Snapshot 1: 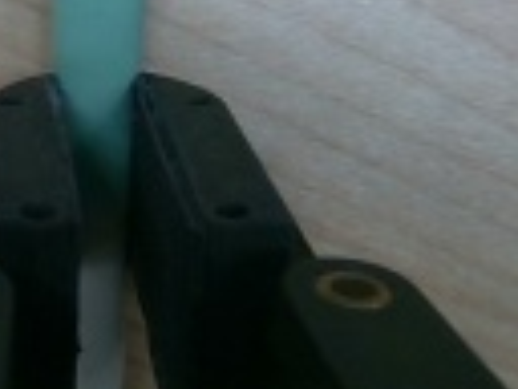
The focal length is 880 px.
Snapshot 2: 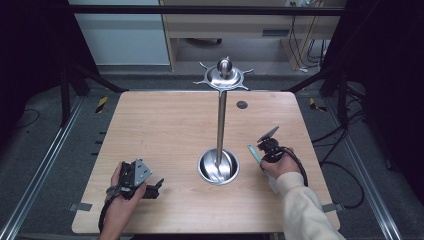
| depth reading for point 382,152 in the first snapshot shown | 4.6 inches |
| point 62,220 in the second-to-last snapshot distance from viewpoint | 2.8 inches |
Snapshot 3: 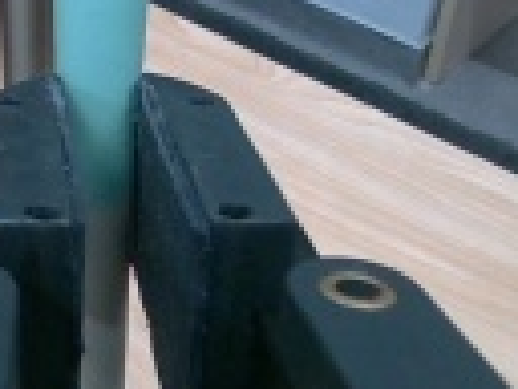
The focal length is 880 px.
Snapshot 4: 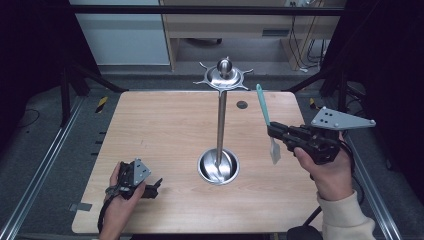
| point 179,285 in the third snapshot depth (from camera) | 3.3 inches |
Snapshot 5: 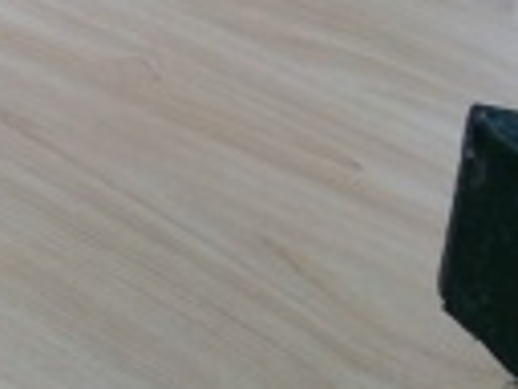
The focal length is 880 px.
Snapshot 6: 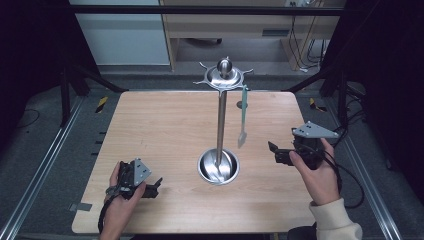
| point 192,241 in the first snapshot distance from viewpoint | 2.9 inches |
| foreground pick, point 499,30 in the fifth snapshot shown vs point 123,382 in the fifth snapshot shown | point 123,382 in the fifth snapshot shown |
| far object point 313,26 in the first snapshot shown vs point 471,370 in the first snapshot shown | point 313,26 in the first snapshot shown |
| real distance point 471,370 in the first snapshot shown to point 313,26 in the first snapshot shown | 2.2 inches |
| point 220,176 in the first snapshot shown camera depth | 3.1 inches |
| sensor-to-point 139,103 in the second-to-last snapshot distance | 14.8 inches |
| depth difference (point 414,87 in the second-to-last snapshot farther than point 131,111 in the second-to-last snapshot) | 2.3 inches |
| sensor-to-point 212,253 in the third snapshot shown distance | 3.0 inches |
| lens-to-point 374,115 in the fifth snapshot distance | 16.2 inches |
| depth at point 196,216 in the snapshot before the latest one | 13.8 inches |
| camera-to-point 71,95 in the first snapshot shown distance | 3.5 inches |
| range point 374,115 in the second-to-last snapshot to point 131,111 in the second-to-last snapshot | 4.3 inches |
